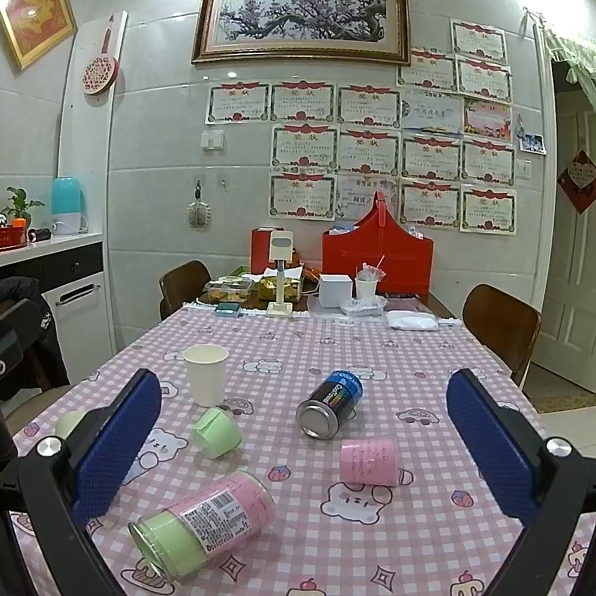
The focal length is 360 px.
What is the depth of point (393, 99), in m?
1.364
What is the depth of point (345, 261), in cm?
130.2
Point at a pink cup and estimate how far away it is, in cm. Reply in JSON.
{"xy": [366, 460], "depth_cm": 36.4}
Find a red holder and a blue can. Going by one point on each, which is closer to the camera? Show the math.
Red holder: at (376, 237), depth ≈ 127.0 cm
Blue can: at (327, 407), depth ≈ 45.9 cm
Depths: 45.9 < 127.0
Closer: blue can
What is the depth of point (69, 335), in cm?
132.9
